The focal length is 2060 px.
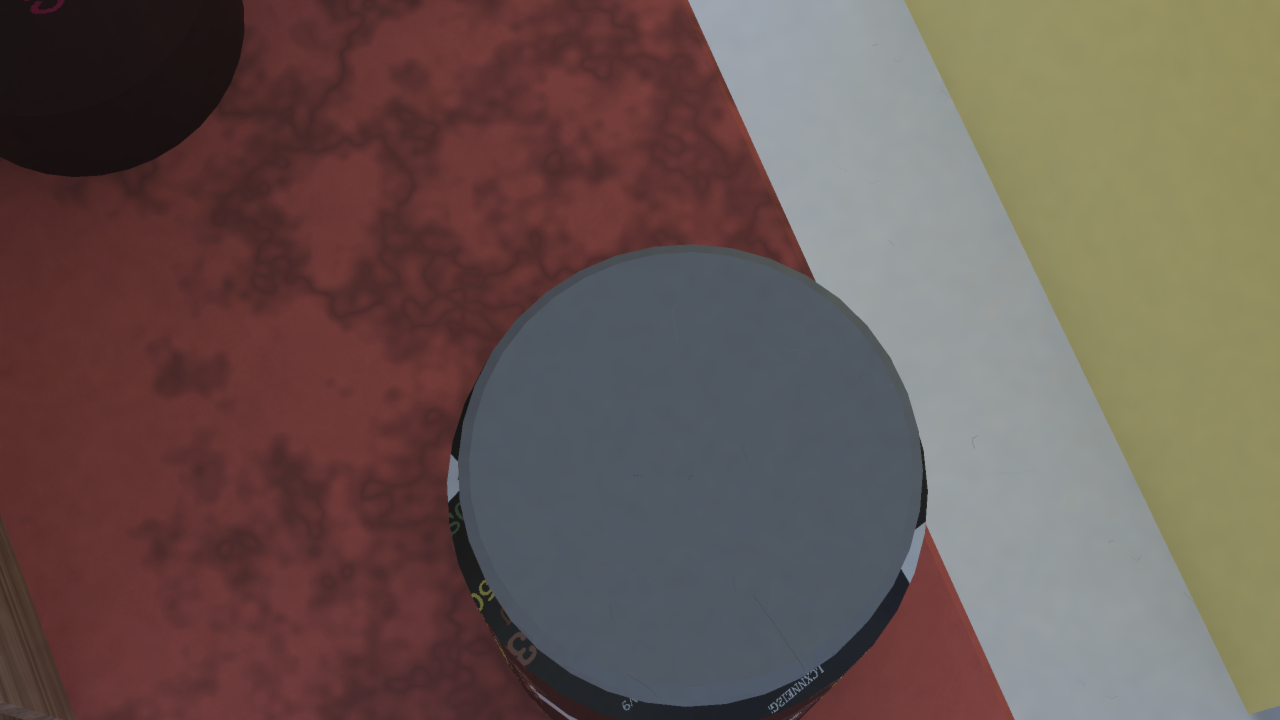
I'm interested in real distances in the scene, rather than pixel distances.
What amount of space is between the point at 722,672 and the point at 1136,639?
3.454 feet

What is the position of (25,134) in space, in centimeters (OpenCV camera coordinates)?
(-13.9, -5.1, 46.5)

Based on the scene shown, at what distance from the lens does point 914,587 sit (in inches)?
18.42

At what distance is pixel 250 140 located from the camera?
0.494 metres

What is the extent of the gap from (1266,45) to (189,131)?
1.947 ft

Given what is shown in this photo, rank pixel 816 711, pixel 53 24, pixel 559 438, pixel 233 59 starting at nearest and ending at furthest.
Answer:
pixel 559 438, pixel 53 24, pixel 816 711, pixel 233 59

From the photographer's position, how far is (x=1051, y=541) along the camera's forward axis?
4.413 ft

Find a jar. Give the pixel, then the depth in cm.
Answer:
(686,490), 33.8 cm

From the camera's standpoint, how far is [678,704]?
1.114 ft

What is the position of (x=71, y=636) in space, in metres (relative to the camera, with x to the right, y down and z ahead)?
(-0.128, 0.062, 0.464)

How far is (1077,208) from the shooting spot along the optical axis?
1260 mm

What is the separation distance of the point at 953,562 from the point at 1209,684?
180mm

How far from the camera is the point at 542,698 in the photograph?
0.400 meters

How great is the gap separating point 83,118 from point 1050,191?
3.025 ft

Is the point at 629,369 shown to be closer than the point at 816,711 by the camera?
Yes

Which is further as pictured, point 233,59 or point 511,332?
point 233,59

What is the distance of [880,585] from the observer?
335 mm

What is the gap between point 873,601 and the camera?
335mm
